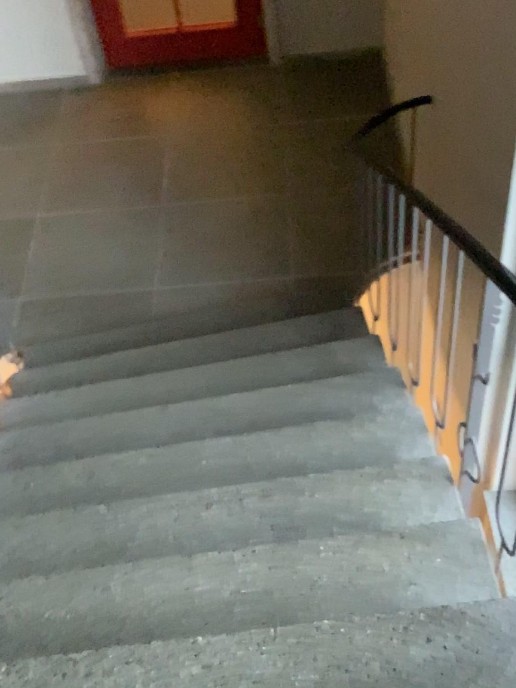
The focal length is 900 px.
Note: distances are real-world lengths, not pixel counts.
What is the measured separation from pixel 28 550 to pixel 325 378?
136cm

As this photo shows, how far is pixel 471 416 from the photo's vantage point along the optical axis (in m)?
2.99

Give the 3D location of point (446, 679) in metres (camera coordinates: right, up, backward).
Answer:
(0.42, -0.74, -1.98)

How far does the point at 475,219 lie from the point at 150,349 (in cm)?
164

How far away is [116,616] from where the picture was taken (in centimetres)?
233

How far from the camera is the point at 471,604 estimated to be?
2217mm

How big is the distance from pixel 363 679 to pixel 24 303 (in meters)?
3.15

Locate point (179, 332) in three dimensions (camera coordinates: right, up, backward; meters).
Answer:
(-0.37, 0.05, -4.24)

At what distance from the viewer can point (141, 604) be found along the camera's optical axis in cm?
236

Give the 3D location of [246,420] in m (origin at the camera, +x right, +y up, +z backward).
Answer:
(-0.04, -0.28, -3.31)

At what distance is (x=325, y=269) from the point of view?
4602 mm

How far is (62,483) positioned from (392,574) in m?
1.24

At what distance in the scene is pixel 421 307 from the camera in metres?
3.14

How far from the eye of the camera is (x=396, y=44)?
4.53 meters

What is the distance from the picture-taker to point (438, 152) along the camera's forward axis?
143 inches

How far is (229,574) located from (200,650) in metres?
0.32

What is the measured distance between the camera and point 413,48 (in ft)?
13.9
